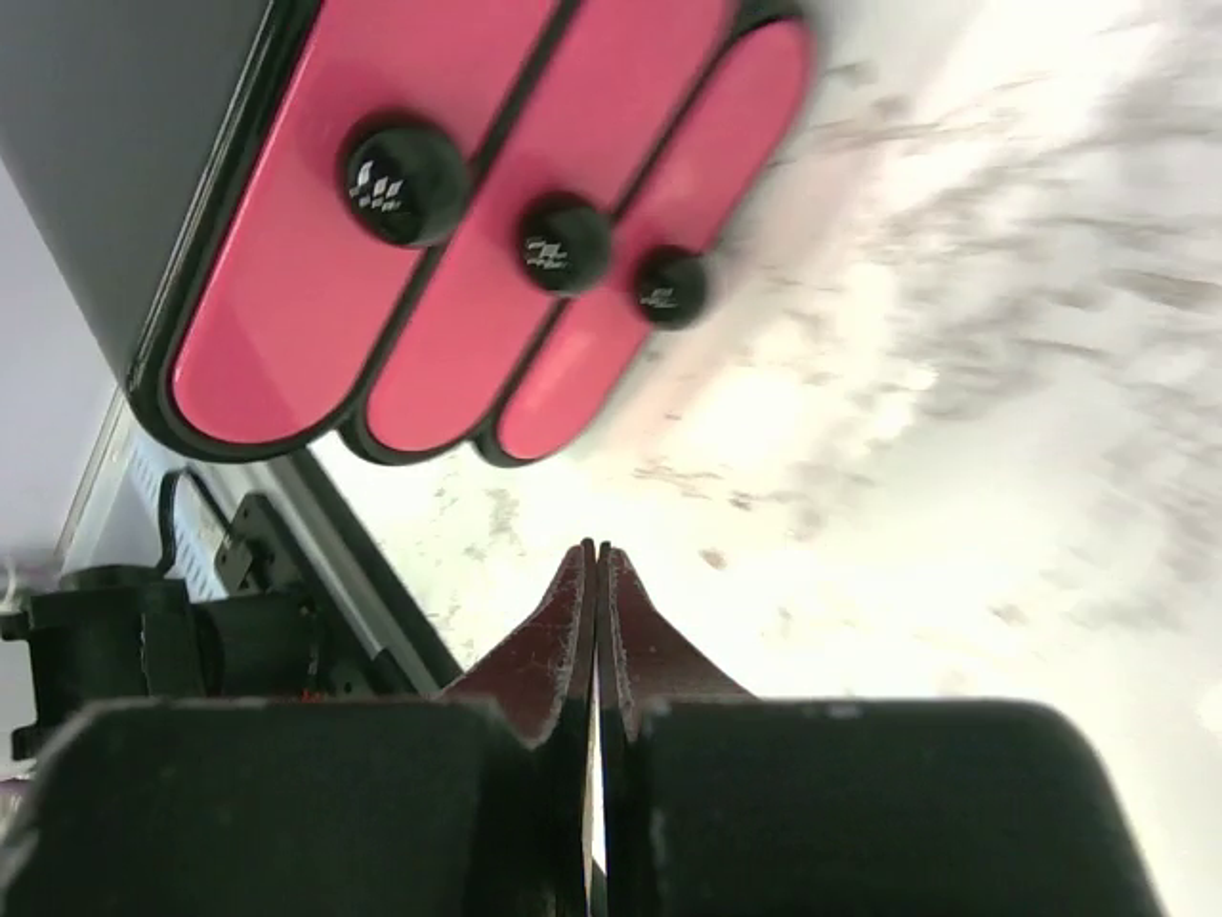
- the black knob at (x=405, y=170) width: 28 millimeters.
